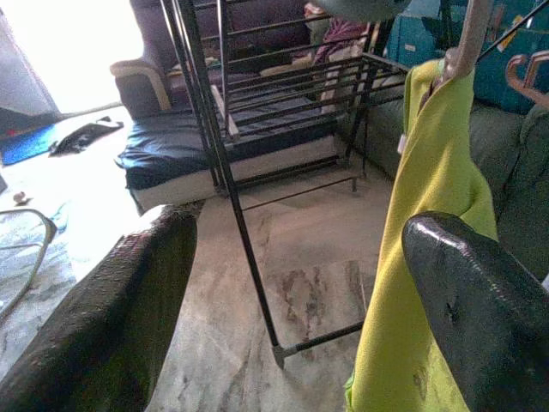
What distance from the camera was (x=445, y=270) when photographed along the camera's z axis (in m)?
0.077

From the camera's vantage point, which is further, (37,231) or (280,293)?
(37,231)

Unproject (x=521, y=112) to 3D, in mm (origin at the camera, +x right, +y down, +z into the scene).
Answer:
(559, -207, 800)

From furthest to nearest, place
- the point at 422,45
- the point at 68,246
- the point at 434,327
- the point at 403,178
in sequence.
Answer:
1. the point at 68,246
2. the point at 422,45
3. the point at 403,178
4. the point at 434,327

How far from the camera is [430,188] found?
0.540 feet

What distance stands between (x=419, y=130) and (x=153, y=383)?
149 millimetres

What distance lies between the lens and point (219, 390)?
81.3 centimetres

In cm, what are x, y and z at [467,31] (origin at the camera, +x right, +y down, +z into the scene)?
(7.4, -6.7, 13.6)

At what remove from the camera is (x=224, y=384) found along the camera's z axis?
82.4 centimetres

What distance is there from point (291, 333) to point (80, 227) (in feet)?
3.233

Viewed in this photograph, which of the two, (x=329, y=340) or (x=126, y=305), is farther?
(x=329, y=340)

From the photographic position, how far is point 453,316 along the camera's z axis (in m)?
0.075

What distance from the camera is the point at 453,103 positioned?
0.507 ft

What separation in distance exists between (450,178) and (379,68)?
97.8 cm

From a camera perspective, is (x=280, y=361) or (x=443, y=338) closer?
(x=443, y=338)

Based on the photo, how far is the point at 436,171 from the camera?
0.162 metres

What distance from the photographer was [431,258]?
3.32 inches

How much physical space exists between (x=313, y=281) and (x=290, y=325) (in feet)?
0.536

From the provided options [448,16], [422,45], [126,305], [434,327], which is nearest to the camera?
[126,305]

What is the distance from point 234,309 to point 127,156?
766 millimetres

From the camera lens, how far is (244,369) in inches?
33.38

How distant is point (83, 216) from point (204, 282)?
2.350ft

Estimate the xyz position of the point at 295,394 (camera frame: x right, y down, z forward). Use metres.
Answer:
(0.042, 0.434, 0.791)
